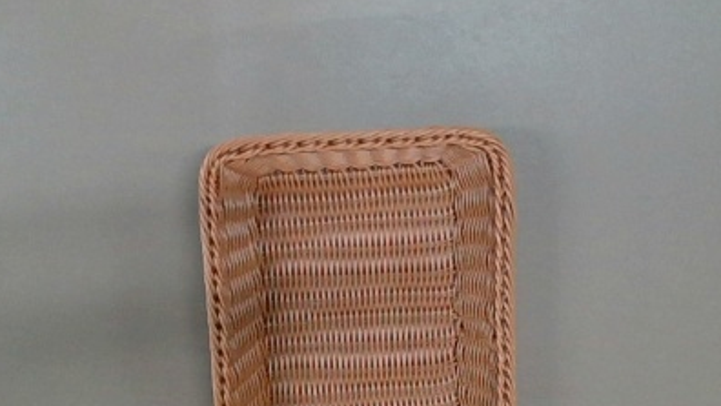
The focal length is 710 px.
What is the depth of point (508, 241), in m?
0.55
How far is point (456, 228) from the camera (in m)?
0.61
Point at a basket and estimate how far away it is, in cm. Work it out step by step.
Pixel: (359, 250)
Edges: (212, 343), (512, 329)
Size in pixels = sqrt((512 - 212)**2 + (343 - 329)**2) = 300 px
True size ~ 24.0 cm
Depth = focal length * true size / size in pixels = 710 * 24.0 / 300 = 56.8 cm
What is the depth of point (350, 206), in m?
0.60
